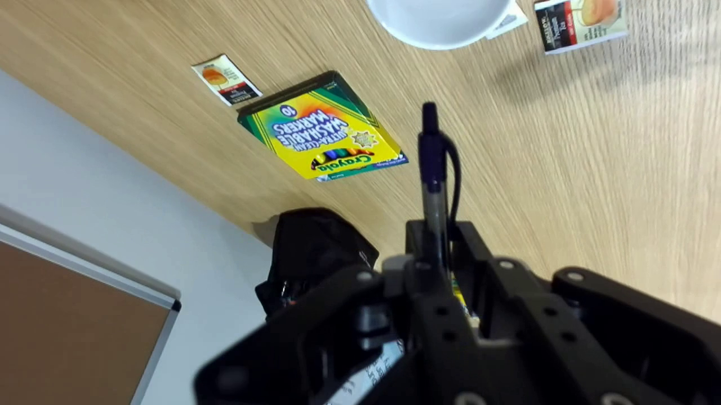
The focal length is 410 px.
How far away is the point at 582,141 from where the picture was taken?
46.7cm

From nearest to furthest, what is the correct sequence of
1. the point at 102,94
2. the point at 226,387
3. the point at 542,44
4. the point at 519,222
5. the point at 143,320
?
the point at 226,387 → the point at 542,44 → the point at 102,94 → the point at 519,222 → the point at 143,320

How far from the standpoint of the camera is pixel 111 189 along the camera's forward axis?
0.664m

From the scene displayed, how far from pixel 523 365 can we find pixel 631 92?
0.408 m

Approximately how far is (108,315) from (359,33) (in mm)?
577

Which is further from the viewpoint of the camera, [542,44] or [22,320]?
[22,320]

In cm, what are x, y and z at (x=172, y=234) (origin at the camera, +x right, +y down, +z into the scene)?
(-34.6, 5.6, 75.0)

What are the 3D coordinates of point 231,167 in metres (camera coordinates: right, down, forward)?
(-0.208, -0.056, 0.651)

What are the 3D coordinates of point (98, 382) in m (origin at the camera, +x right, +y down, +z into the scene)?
(-0.399, 0.271, 0.624)

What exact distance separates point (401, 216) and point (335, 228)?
114 millimetres

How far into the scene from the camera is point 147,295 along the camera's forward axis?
0.703 m

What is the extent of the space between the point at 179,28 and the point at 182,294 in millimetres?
501

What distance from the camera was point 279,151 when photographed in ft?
1.832

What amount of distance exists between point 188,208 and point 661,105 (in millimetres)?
732

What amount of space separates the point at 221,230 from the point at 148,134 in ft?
0.917

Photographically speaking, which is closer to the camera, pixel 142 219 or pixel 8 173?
pixel 8 173

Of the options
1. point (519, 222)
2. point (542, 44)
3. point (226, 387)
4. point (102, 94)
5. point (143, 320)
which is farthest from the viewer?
point (143, 320)

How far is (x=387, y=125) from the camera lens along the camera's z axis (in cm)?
50.1

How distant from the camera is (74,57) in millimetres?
494

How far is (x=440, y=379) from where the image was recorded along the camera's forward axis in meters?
0.074

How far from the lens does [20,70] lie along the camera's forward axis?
1.749 ft

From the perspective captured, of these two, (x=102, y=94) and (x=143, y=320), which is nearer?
(x=102, y=94)

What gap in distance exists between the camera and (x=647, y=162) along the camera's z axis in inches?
18.86
